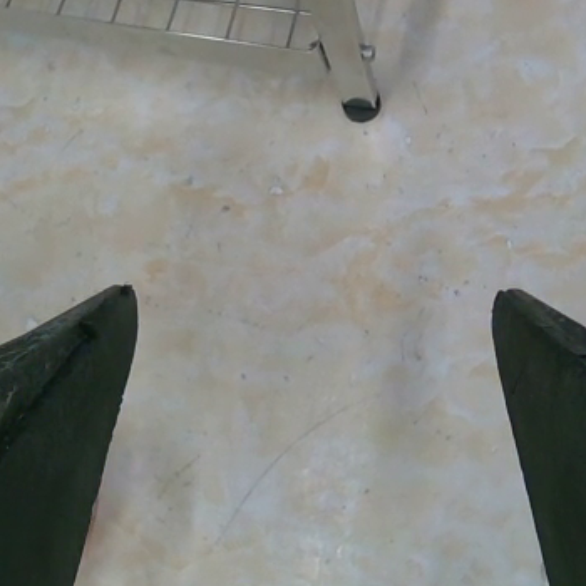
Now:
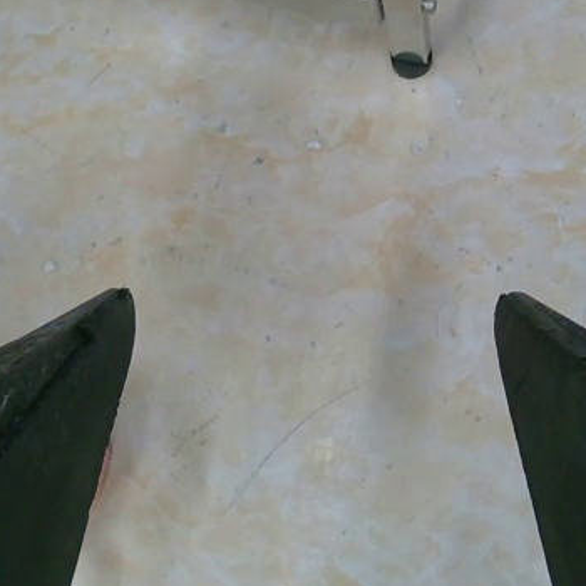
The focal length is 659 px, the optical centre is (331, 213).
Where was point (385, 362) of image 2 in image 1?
[356, 390]
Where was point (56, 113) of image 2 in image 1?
[32, 178]
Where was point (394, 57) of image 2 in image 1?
[345, 104]
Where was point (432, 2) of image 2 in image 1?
[371, 51]
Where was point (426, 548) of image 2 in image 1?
[407, 569]
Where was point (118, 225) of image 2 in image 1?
[95, 279]
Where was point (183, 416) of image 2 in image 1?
[166, 458]
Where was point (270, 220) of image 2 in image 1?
[239, 263]
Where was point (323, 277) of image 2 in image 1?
[293, 313]
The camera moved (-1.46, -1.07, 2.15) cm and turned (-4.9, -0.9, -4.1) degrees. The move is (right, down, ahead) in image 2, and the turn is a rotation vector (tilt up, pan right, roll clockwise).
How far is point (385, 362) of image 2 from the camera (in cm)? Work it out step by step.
In image 1: (356, 390)
Lens distortion: small
Without the rotation = (356, 390) rotated by (4.9, 0.9, 4.1) degrees = (355, 333)
Disparity in x = 355 - 385 = -30 px
Pixels from centre = 355 - 331 = 24 px
Depth = (focal length · move right - pixels from centre · move ahead) / disparity = (659 · (-1.46) - 24 · 2.15) / (-30) = (-962.14 - 51.6) / (-30) = -1013.74 / (-30) = 33.8 cm
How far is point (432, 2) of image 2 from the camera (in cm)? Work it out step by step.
In image 1: (371, 51)
Lens distortion: small
Without the rotation = (371, 51) rotated by (4.9, 0.9, 4.1) degrees = (396, -7)
Disparity in x = 396 - 432 = -36 px
Pixels from centre = 396 - 331 = 65 px
Depth = (focal length · move right - pixels from centre · move ahead) / disparity = (659 · (-1.46) - 65 · 2.15) / (-36) = (-962.14 - 139.75) / (-36) = -1101.89 / (-36) = 30.6 cm
